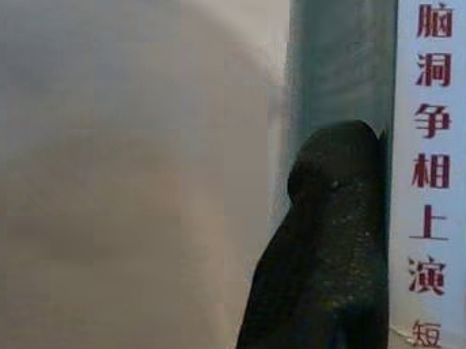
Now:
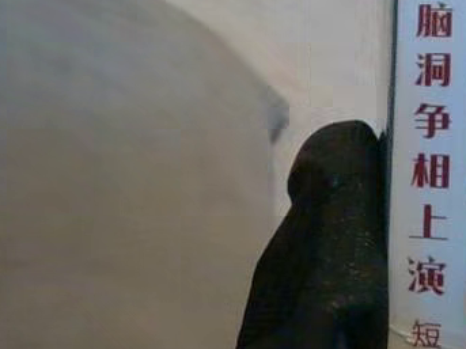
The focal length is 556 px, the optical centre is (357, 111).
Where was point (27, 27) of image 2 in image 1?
[91, 10]
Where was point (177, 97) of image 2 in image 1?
[201, 68]
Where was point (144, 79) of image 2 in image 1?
[176, 53]
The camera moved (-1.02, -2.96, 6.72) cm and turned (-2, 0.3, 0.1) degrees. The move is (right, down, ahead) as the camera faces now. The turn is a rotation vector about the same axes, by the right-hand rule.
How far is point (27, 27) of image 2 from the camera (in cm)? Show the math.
In image 1: (91, 10)
Lens distortion: small
With the camera's turn undone = (91, 10) rotated by (2, -0.3, -0.1) degrees = (85, -10)
Parallax in x = 85 - 27 = 58 px
Pixels from centre = 85 - 357 = -272 px
Depth = (focal length · move right - pixels from centre · move ahead) / parallax = (556 · (-1.02) - (-272) · 6.72) / 58 = (-567.12 - (-1827.84)) / 58 = 1260.72 / 58 = 21.7 cm
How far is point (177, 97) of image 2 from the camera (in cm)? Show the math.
In image 1: (201, 68)
Lens distortion: small
With the camera's turn undone = (201, 68) rotated by (2, -0.3, -0.1) degrees = (197, 49)
Parallax in y = 49 - 97 = -48 px
Pixels from centre = 49 - 111 = -62 px
Depth = (focal length · move down - pixels from centre · move ahead) / parallax = (556 · (-2.96) - (-62) · 6.72) / (-48) = (-1645.76 - (-416.64)) / (-48) = -1229.12 / (-48) = 25.6 cm
